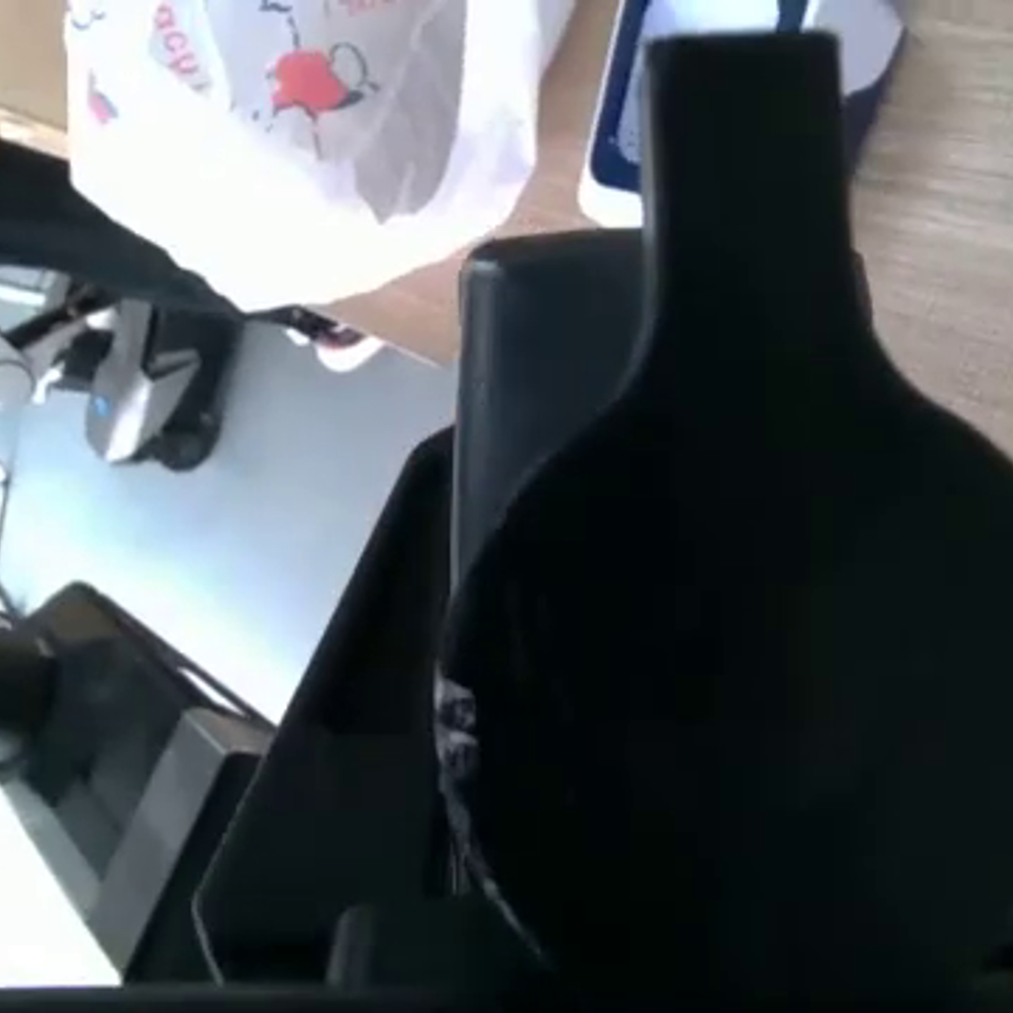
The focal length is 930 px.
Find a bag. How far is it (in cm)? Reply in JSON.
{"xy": [305, 128], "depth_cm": 58.5}
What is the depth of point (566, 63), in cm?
48.2
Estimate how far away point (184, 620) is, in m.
2.202
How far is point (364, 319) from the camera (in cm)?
58.5
